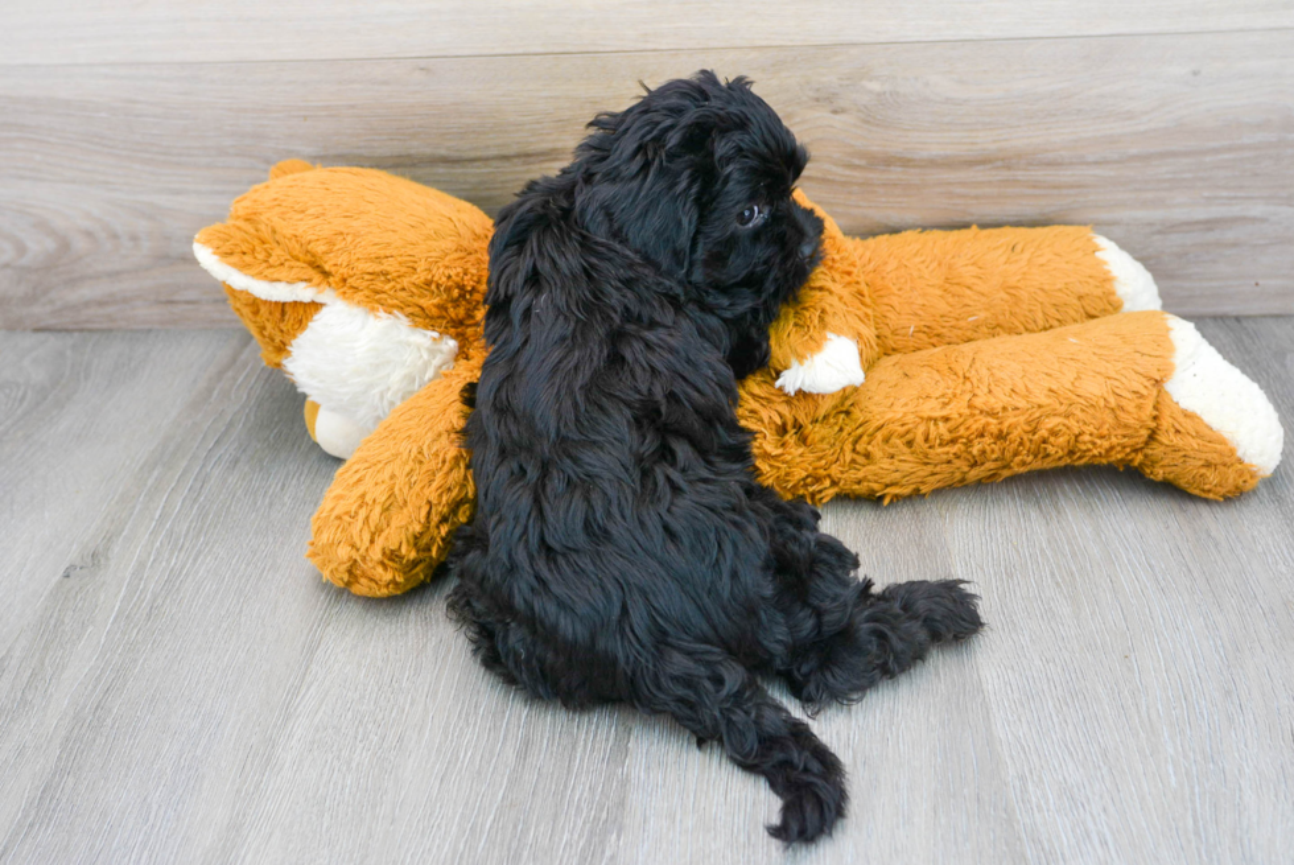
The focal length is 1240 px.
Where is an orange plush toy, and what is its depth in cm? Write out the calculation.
Location: (820, 399)
Endpoints: (250, 328), (1272, 407)
Span in pixels = sqrt((1272 - 250)^2 + (407 - 328)^2) = 1025 px
Real span ≈ 48.0 cm
Distance from the camera = focal length * real span / span in pixels = 1240 * 48.0 / 1025 = 58.1 cm
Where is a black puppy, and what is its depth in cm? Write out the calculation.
Location: (666, 452)
Endpoints: (608, 114), (771, 832)
Span in pixels = sqrt((771 - 608)^2 + (832 - 114)^2) = 736 px
Real span ≈ 29.7 cm
Distance from the camera = focal length * real span / span in pixels = 1240 * 29.7 / 736 = 50.0 cm
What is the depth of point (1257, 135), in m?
0.66
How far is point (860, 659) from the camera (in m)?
0.49
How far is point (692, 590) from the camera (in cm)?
47.5
